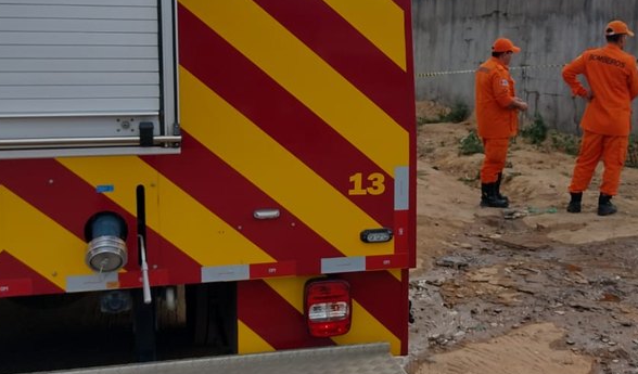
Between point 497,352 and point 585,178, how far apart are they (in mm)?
3702

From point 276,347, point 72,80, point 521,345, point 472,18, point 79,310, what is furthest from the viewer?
point 472,18

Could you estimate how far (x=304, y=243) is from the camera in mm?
2719

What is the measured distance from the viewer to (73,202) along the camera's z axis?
100 inches

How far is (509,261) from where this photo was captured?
609cm

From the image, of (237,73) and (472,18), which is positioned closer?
(237,73)

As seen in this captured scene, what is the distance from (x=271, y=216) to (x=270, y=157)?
19cm

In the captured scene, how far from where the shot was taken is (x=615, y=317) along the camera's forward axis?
4.91m

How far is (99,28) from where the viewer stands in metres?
2.42

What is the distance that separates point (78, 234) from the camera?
257 cm

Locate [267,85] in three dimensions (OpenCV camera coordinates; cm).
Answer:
(-16, -32, 261)

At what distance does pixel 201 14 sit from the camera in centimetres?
253

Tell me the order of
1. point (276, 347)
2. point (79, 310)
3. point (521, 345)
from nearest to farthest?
1. point (276, 347)
2. point (79, 310)
3. point (521, 345)

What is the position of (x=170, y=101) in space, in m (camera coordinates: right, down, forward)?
(-0.44, -0.26, 2.49)

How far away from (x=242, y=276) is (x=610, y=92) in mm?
5494

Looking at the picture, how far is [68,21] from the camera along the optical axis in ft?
7.89

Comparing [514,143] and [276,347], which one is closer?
[276,347]

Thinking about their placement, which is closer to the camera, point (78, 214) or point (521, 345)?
point (78, 214)

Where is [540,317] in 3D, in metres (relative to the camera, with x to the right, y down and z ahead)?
(1.34, 0.79, 4.92)

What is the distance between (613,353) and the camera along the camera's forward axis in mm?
4395

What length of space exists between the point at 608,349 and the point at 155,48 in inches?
124

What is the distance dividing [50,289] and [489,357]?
2546 mm

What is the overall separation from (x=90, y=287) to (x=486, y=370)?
232cm
